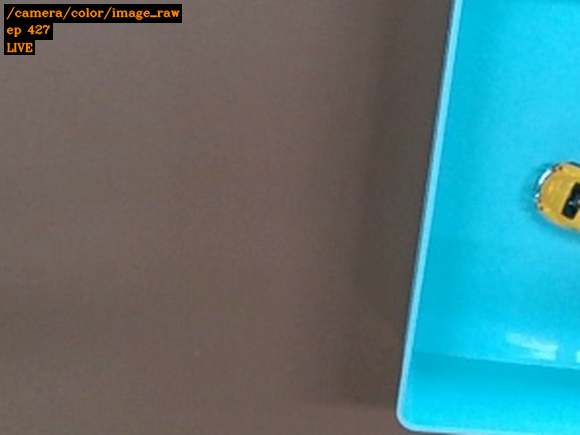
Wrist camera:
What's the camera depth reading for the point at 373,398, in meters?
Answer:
Approx. 0.607 metres.
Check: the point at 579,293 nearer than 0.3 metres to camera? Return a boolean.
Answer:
False
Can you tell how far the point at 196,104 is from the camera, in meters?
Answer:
Approx. 0.558 metres.
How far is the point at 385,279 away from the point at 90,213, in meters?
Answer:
Approx. 0.227 metres.
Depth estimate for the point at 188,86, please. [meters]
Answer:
Approx. 0.555 metres.
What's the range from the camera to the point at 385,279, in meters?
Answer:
Approx. 0.580 metres.
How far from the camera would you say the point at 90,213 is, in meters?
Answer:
Approx. 0.587 metres.
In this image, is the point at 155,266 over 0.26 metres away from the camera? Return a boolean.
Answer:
True
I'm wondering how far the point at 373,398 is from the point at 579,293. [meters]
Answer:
Approx. 0.184 metres.
